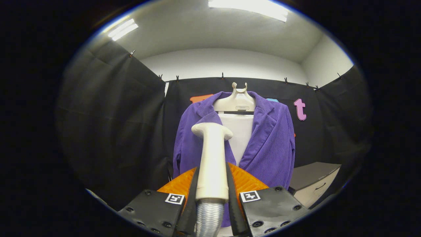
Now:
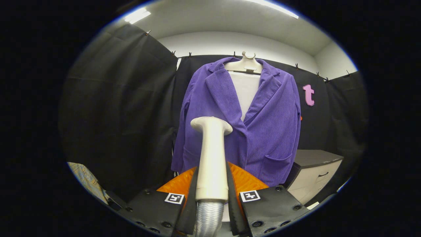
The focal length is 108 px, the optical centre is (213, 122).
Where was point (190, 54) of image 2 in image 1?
[177, 77]
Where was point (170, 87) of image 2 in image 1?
[160, 115]
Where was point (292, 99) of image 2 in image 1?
[287, 136]
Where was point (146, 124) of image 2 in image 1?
[139, 156]
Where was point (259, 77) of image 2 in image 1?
[252, 118]
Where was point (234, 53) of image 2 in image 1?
[222, 74]
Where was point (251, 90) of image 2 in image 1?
[244, 136]
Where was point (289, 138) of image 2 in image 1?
[283, 176]
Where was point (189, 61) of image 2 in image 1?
[177, 86]
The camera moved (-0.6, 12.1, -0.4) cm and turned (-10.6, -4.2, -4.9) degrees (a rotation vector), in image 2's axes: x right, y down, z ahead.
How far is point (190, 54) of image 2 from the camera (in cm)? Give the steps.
In image 1: (177, 77)
Lens distortion: too large to triangulate
Depth: about 113.8 cm
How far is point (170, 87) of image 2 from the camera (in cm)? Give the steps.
In image 1: (160, 115)
Lens distortion: too large to triangulate
Depth: about 107.5 cm
